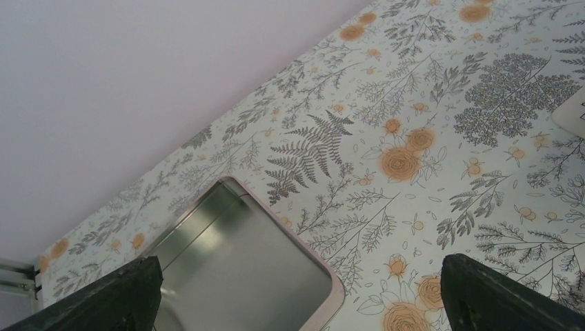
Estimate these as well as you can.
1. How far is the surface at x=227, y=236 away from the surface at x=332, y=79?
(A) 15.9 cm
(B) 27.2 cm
(B) 27.2 cm
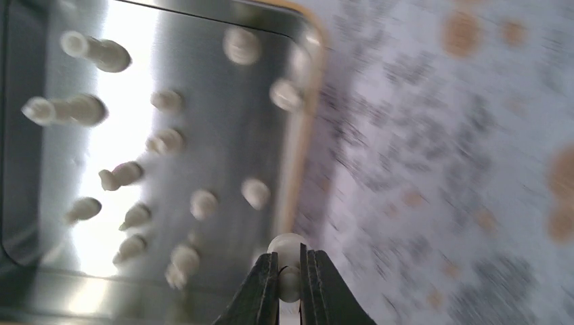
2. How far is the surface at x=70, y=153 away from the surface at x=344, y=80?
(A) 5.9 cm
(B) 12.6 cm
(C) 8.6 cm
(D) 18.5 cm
(D) 18.5 cm
